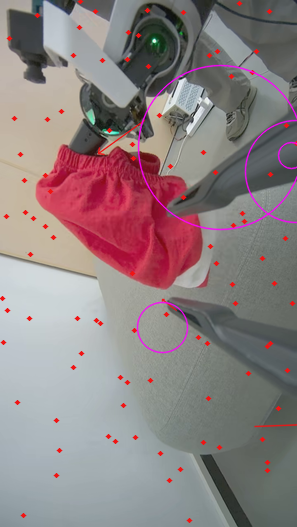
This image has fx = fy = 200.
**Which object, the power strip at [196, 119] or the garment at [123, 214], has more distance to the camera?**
The power strip.

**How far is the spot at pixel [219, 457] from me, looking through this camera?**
56.2 cm.

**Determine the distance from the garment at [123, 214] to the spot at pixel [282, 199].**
26.7 cm.

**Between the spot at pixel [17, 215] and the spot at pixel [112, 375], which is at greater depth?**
The spot at pixel [17, 215].

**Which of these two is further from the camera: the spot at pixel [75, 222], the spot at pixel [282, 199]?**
The spot at pixel [282, 199].

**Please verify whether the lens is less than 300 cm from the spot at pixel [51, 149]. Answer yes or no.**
Yes.

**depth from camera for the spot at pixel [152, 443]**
56.6 cm.

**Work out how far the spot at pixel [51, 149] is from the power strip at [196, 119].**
98.0 cm.

